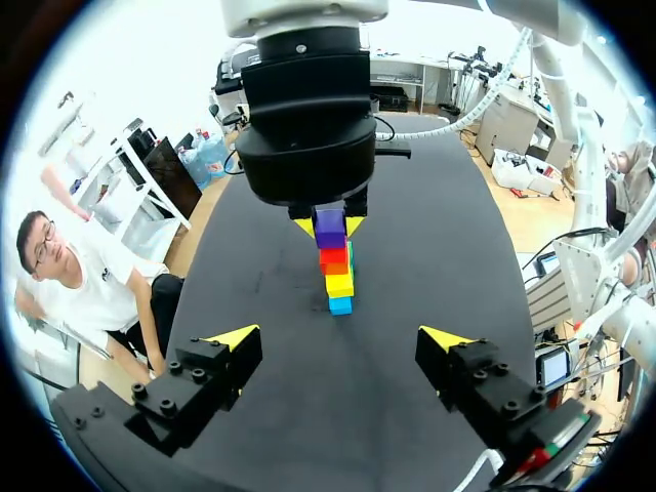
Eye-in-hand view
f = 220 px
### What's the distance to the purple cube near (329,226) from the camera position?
221 millimetres, roughly.

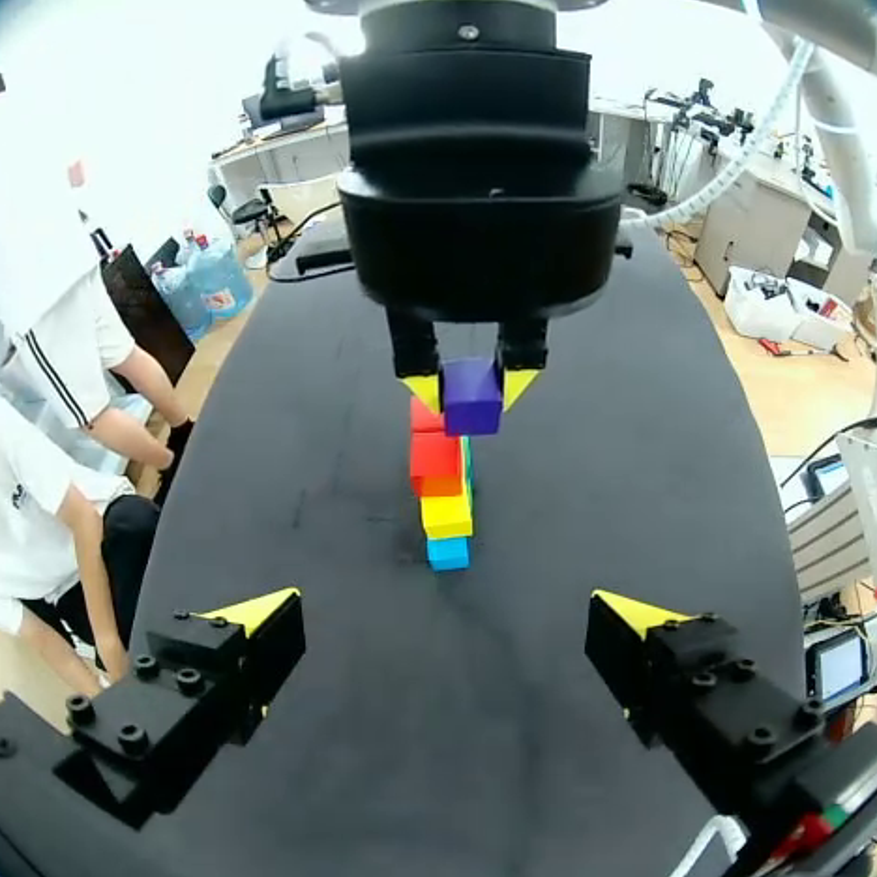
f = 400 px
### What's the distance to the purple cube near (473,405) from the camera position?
207 millimetres, roughly.

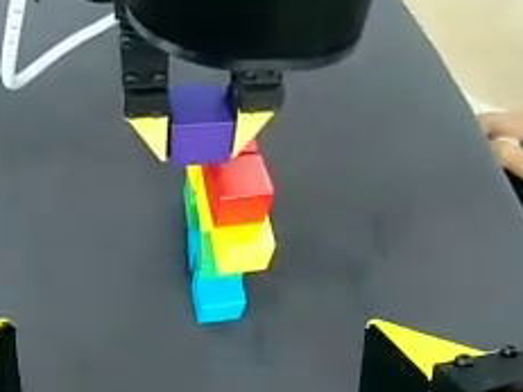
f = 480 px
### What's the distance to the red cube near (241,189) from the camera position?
257 millimetres, roughly.

